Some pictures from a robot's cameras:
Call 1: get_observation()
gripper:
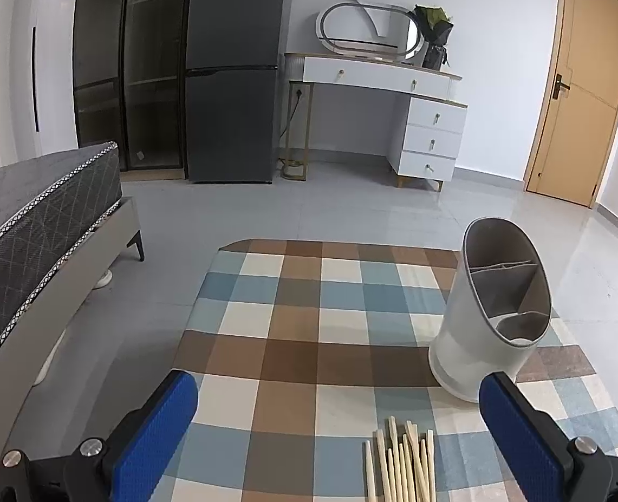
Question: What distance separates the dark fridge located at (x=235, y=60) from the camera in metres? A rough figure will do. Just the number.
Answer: 1.4

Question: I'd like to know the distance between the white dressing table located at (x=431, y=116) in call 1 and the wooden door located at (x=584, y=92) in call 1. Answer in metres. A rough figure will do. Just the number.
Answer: 1.6

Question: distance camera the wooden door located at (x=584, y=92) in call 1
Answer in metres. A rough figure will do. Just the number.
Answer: 1.8

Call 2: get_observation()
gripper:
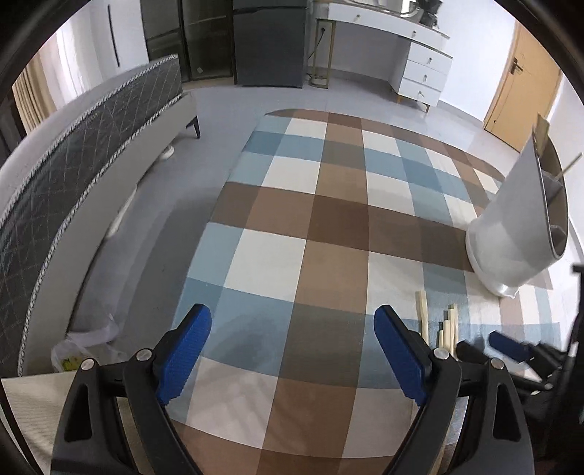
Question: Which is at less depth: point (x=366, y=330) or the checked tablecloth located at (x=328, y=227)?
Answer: point (x=366, y=330)

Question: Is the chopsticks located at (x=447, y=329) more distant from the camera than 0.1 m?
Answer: Yep.

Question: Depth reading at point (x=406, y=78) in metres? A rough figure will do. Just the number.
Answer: 1.1

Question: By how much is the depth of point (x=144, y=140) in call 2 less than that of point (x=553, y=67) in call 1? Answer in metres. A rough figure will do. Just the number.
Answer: 1.2

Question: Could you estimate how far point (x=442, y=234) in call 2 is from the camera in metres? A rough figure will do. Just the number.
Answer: 0.2

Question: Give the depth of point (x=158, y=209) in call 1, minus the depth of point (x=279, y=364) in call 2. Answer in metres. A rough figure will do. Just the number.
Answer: 1.4

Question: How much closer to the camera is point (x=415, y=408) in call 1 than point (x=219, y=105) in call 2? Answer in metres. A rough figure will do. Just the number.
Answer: 0.8

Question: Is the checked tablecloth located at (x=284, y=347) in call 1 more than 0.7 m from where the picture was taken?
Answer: Nope.

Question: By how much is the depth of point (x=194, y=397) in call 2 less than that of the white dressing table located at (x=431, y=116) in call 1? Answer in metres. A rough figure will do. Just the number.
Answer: 1.5

